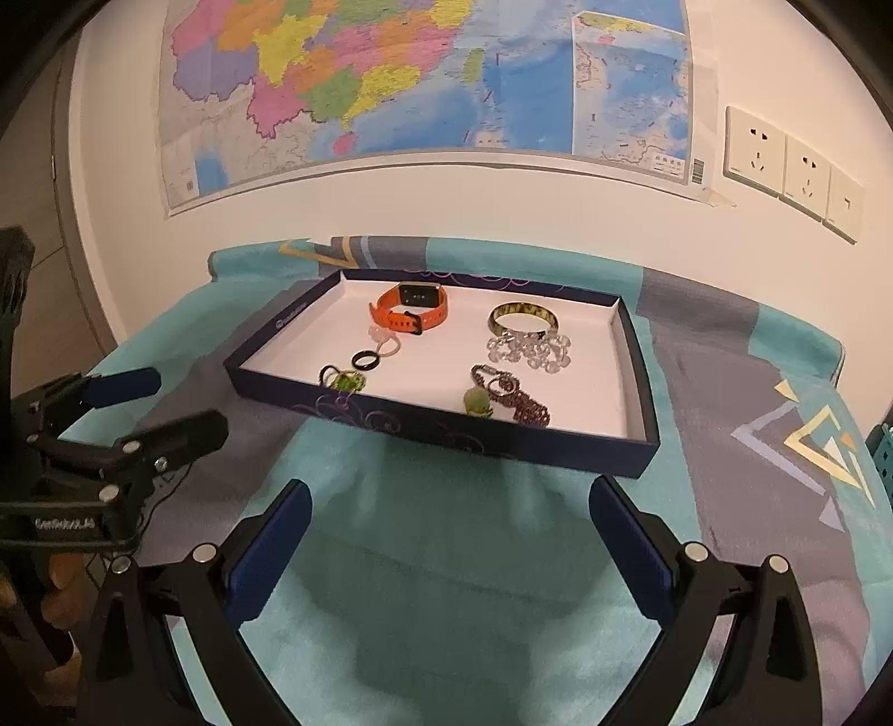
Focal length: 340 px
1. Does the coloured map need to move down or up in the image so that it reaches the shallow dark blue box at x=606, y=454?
down
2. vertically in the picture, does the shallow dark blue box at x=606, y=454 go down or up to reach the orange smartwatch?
up
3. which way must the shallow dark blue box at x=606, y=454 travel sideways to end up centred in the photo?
left
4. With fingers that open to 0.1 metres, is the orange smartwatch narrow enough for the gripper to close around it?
Yes
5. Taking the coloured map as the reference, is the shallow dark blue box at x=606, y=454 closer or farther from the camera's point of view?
closer
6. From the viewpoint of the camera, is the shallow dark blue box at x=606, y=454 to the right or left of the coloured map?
right
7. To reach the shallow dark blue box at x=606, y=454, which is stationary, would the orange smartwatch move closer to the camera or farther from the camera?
closer
